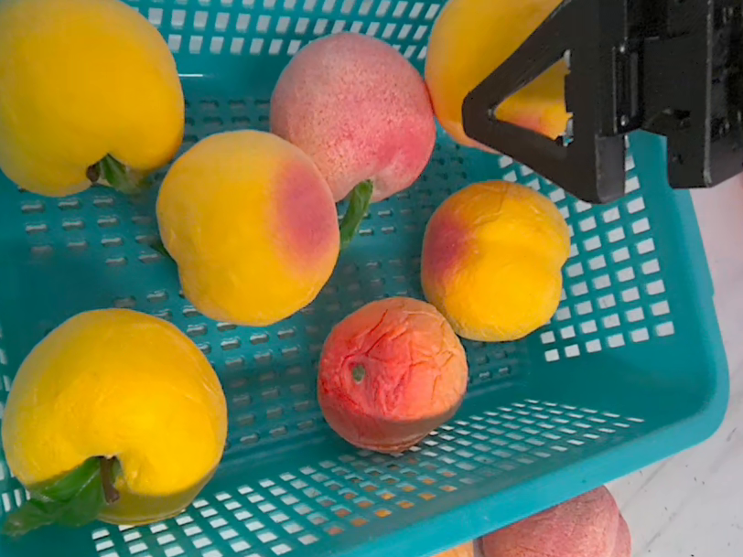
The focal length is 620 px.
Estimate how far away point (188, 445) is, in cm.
22.5
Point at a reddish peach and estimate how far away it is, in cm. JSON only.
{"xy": [394, 376], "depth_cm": 26.6}
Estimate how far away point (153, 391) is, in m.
0.21
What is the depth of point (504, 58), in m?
0.27
